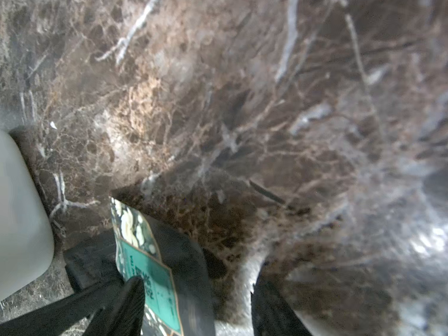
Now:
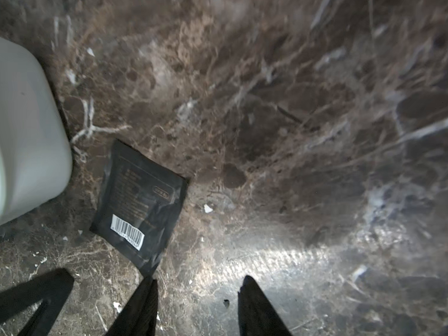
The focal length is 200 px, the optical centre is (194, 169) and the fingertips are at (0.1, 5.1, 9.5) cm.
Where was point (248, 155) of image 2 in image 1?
[225, 240]
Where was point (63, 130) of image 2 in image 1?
[40, 206]
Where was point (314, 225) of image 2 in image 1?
out of view
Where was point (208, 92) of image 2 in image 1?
[168, 164]
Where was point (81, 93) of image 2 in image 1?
[51, 166]
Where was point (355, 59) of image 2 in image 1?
[345, 117]
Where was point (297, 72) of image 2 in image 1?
[268, 139]
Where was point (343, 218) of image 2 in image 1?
[365, 335]
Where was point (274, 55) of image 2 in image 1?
[235, 119]
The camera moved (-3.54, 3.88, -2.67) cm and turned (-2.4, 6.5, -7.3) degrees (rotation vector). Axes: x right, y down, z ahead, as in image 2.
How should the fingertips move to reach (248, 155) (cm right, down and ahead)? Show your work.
In image 1: (225, 240)
Lens distortion: small
Corrected for the turn = (225, 240) rotated by (2.4, -6.5, 7.3) degrees = (193, 232)
Shift in y = 232 - 155 = 77 px
Pixels from centre = 232 - 169 = 63 px
Depth = (focal length · move down - pixels from centre · move ahead) / shift = (200 · 3.88 - 63 · (-2.67)) / 77 = (776 - (-168.21)) / 77 = 944.21 / 77 = 12.3 cm
Right of the camera = (x - centre x) · depth / focal length = (248 - 194) · 12.3 / 200 = 3.3 cm
Down from the camera = (y - centre y) · depth / focal length = (155 - 169) · 12.3 / 200 = -0.9 cm
Offset = (right, down, depth) - fingertips = (3.3, -0.9, 12.3) - (0.1, 5.1, 9.5) = (3.2, -6.0, 2.8) cm
If I closed now, would that point be between the fingertips? no
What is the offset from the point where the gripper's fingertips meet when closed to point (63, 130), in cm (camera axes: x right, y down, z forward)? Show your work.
In image 1: (40, 206)
Lens distortion: small
Corrected for the turn = (40, 206) rotated by (2.4, -6.5, 7.3) degrees = (-2, 178)
Shift in x = -2 - 63 = -65 px
Pixels from centre = -2 - 194 = -196 px
Depth = (focal length · move right - pixels from centre · move ahead) / shift = (200 · (-3.54) - (-196) · (-2.67)) / (-65) = (-708 - 523.32) / (-65) = -1231.32 / (-65) = 18.9 cm
Right of the camera ≈ -12.5 cm
Down from the camera ≈ -3.4 cm
Offset = (right, down, depth) - fingertips = (-12.5, -3.4, 18.9) - (0.1, 5.1, 9.5) = (-12.6, -8.5, 9.4) cm
If I closed now, would that point be between the fingertips? no
